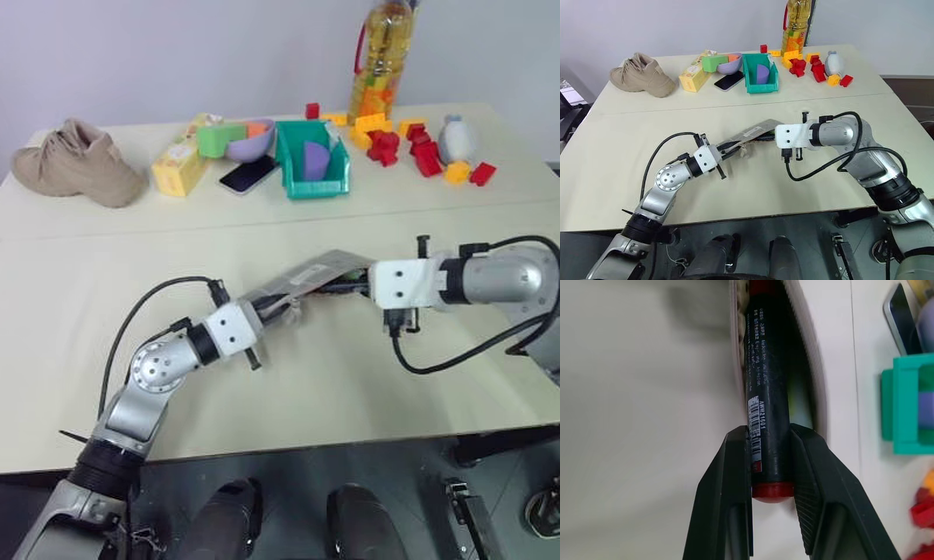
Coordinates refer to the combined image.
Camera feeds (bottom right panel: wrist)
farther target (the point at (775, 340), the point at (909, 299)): point at (909, 299)
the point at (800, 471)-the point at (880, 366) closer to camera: point at (800, 471)
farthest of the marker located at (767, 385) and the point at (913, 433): point at (913, 433)
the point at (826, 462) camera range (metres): 0.068
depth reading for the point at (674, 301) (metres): 0.152
